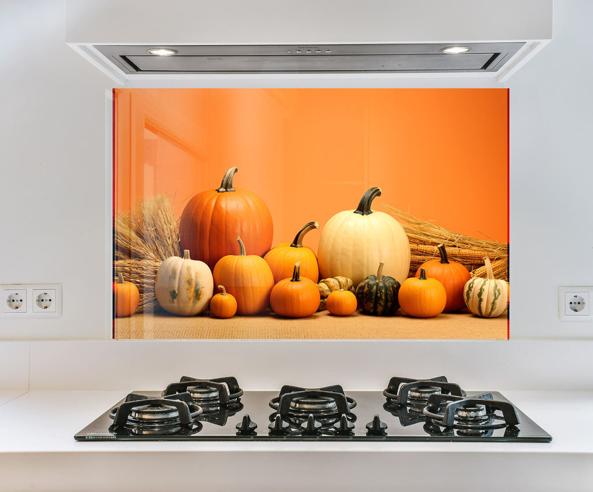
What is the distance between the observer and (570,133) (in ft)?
4.21

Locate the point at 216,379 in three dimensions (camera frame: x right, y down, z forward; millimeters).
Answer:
(-195, 325, 1174)

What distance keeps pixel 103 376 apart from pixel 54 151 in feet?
2.02

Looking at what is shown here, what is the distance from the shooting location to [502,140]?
4.27 ft

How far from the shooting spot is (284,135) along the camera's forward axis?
1.31 metres

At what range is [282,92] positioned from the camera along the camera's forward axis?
51.8 inches

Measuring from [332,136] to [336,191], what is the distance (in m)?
0.15

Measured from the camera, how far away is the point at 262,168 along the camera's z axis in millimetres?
1314

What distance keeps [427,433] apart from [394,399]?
0.19 meters

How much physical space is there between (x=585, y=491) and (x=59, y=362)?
3.97 feet

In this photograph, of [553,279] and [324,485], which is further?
[553,279]

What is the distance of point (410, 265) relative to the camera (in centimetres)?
131

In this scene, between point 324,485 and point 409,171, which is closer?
point 324,485

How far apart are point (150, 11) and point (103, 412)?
86 cm

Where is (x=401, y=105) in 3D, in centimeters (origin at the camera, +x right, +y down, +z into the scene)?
(28, -38, 131)

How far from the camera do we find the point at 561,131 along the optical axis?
1284 mm

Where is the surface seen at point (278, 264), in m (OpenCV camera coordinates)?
(-0.05, 0.05, 1.31)

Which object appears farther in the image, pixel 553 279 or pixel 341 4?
pixel 553 279

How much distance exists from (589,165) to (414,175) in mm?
456

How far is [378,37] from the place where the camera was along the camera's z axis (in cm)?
96

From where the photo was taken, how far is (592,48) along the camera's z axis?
128 cm
